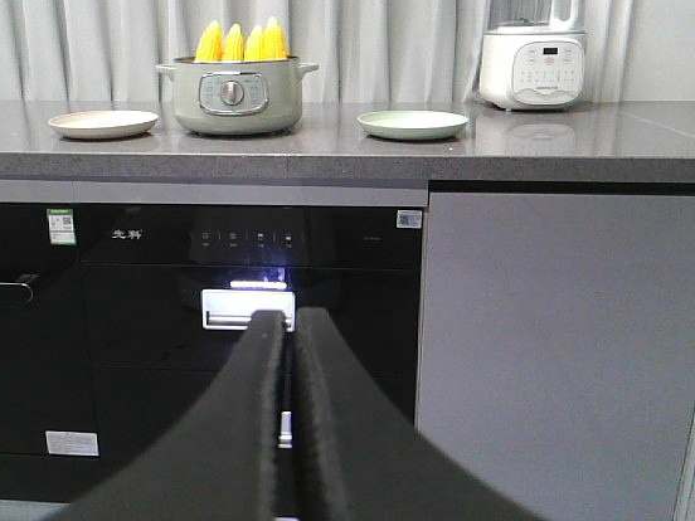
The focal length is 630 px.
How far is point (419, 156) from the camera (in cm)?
97.9
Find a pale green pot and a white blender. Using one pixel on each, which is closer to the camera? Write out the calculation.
Pale green pot: pixel (236, 93), depth ≈ 107.3 cm
White blender: pixel (534, 25), depth ≈ 138.4 cm
Comparison: 107.3 < 138.4
Closer to the camera: pale green pot
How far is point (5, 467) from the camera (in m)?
1.24
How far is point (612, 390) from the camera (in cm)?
107.8
